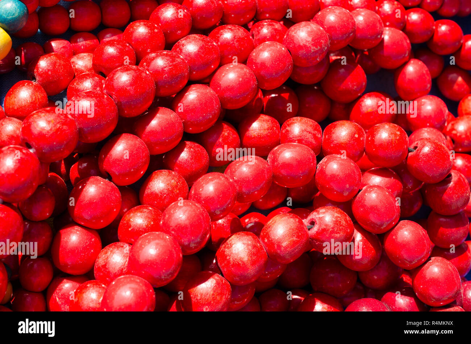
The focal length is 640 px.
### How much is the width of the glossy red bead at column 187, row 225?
18 mm

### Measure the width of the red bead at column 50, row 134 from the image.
20 mm

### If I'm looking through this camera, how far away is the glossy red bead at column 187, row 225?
217 mm

